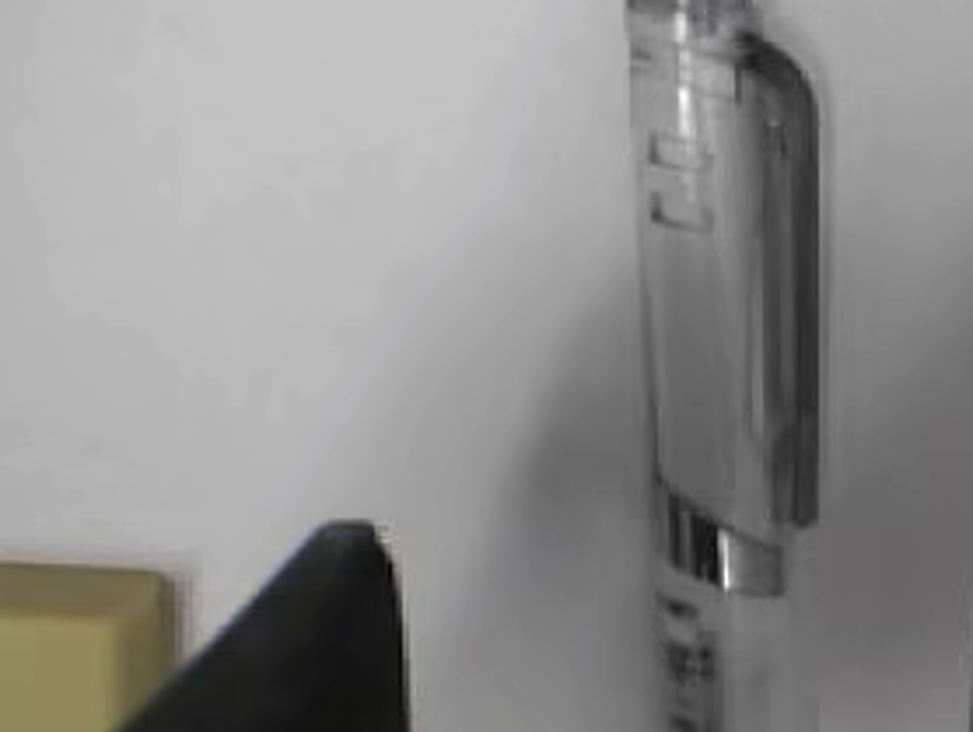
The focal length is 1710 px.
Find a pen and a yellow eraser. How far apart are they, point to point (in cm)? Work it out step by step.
Pen: pixel (719, 103), depth ≈ 14.6 cm
Yellow eraser: pixel (19, 663), depth ≈ 15.1 cm
Offset across the image ≈ 7.8 cm
Depth offset = 15.1 - 14.6 = 0.5 cm
Distance = √(offset across the image² + depth offset²) = √(7.8² + 0.5²) = 7.8 cm
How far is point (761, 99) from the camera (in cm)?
14.6
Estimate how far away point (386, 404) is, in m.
0.155
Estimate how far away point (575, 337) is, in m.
0.153
